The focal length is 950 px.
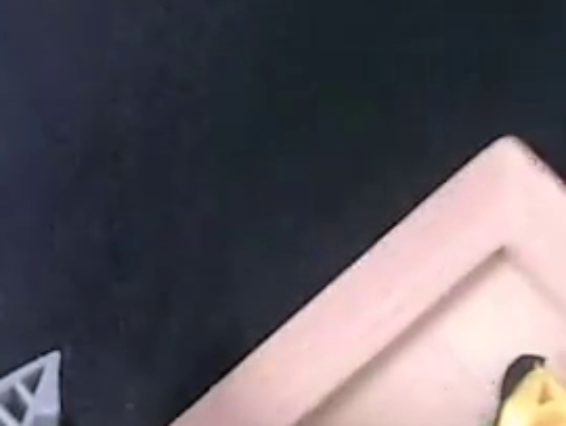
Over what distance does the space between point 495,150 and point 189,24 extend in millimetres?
43

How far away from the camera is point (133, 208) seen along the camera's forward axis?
0.422 feet

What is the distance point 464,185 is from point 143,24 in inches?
1.85

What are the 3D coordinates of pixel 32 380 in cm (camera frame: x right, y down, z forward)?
(-3.0, 2.1, 11.4)

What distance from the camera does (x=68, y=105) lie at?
0.129 metres

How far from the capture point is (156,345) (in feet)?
0.424

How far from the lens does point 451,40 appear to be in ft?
0.423

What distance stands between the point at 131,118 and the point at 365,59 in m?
0.032

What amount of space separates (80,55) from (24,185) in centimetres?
2.0

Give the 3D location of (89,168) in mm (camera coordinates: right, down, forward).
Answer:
(-26, -6, 129)

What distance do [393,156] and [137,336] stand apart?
1.64 inches

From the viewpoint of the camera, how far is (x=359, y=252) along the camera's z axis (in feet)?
0.423

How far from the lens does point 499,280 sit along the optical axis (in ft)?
0.421

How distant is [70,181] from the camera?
129 millimetres

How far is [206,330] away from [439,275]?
31mm

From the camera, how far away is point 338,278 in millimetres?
128

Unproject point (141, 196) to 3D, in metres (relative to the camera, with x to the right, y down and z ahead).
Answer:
(-0.019, -0.002, 0.129)

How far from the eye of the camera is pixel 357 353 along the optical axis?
5.02 inches
